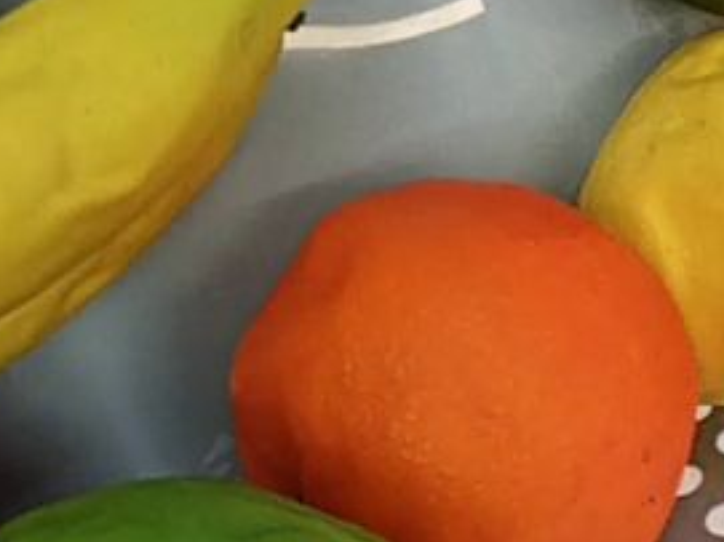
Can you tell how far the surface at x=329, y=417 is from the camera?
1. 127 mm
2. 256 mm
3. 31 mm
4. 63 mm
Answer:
1
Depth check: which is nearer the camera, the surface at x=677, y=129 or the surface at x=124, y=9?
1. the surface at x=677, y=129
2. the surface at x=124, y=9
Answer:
2
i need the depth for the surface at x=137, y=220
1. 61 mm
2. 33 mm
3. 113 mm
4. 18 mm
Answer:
3
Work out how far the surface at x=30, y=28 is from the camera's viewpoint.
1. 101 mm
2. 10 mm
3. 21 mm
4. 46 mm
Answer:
1
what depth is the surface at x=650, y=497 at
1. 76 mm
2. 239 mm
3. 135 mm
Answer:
3
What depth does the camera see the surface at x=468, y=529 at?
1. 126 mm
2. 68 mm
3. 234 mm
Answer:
1
